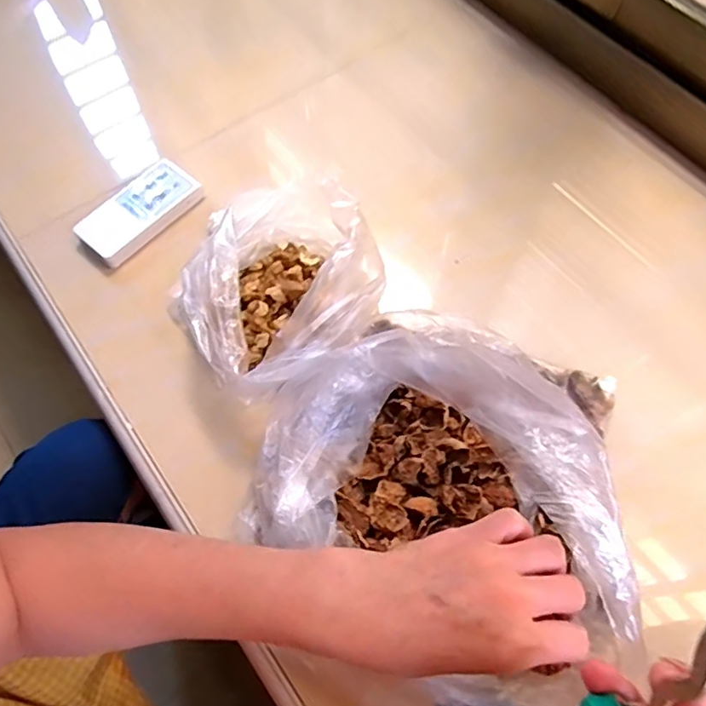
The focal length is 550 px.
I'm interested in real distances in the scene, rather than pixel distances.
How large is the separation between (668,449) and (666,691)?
236 mm

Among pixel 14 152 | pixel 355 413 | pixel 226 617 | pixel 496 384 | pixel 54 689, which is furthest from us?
pixel 14 152

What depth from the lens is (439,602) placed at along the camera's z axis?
0.26 metres

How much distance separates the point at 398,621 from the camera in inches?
9.88

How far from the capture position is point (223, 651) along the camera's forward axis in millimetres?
746

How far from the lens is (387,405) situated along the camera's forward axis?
390 mm

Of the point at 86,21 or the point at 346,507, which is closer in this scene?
the point at 346,507

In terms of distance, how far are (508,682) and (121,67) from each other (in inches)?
83.50

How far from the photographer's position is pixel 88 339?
0.43m

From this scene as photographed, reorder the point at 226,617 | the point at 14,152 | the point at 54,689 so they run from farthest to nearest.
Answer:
the point at 14,152 > the point at 54,689 > the point at 226,617

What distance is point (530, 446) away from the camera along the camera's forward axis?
29.2 centimetres

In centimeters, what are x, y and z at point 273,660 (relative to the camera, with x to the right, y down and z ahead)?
(-5.1, 19.6, 33.2)

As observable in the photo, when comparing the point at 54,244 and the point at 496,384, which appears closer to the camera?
the point at 496,384

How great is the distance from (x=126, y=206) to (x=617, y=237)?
420 mm

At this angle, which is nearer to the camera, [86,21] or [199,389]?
[199,389]

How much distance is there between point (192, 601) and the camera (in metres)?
0.27

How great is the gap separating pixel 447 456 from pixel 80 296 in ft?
1.04

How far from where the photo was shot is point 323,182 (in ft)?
1.38

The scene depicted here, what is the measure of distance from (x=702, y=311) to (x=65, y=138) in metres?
1.78

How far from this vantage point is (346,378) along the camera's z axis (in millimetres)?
343

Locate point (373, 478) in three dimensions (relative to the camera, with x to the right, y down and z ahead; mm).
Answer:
(13, 84, 359)

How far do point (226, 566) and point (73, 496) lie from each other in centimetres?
22.4

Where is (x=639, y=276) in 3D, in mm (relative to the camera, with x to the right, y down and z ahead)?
(238, -62, 475)
